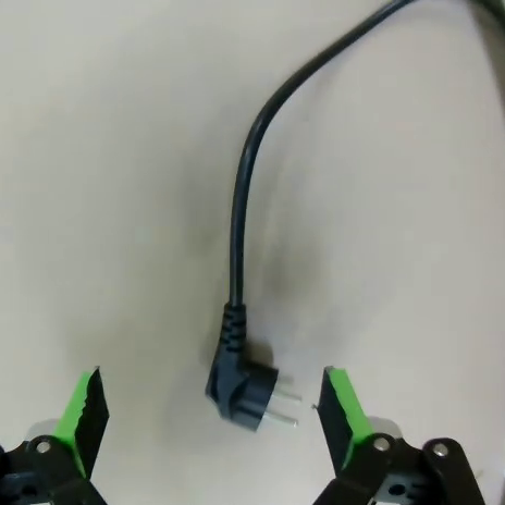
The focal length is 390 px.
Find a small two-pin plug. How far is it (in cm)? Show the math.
Position in the image: (242, 385)
Edges: (208, 396), (261, 365)
Apparent size = sqrt((261 - 208)^2 + (396 - 365)^2) = 61 px
Physical size: about 3.3 cm
Depth = focal length * physical size / apparent size = 390 * 3.3 / 61 = 21.1 cm
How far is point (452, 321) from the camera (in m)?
0.212
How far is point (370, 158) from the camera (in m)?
0.193
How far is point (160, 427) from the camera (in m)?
0.227
